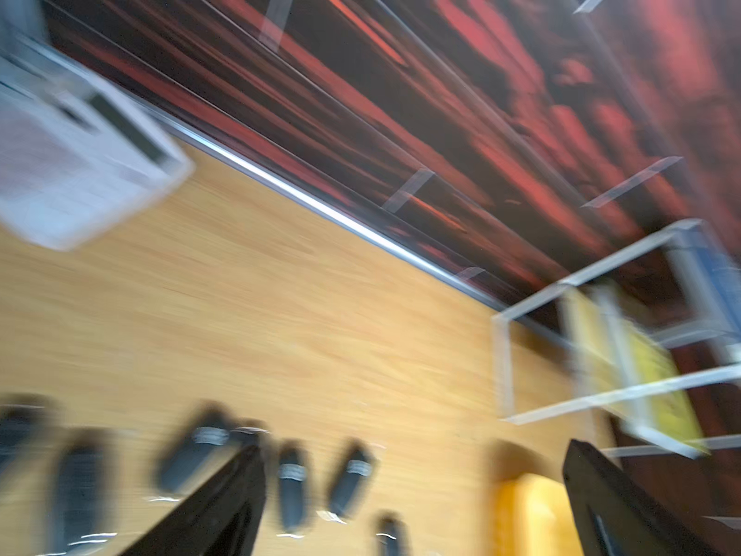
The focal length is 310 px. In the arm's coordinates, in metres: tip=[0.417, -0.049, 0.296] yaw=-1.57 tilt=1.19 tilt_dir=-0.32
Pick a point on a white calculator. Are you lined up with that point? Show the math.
White calculator: at (52, 159)
Where the gripper would land, going straight down: (217, 493)
Offset right in the image ≈ -0.221 m
Offset up in the image ≈ 0.241 m
Image right, in the arm's axes = (cos(yaw), sin(yaw)) = (cos(-1.57), sin(-1.57)) = (0.001, -1.000)
Image up, in the arm's axes = (-sin(yaw), cos(yaw)) = (1.000, 0.001)
Move = offset right × image right + offset up × image up = -0.221 × (0.001, -1.000) + 0.241 × (1.000, 0.001) = (0.241, 0.221) m
New position = tip + move = (0.417, -0.049) + (0.241, 0.221) = (0.658, 0.172) m
Length of the move = √(0.241² + 0.221²) = 0.327 m
Lined up (within 0.02 m)? 0.327 ≥ 0.02, so no
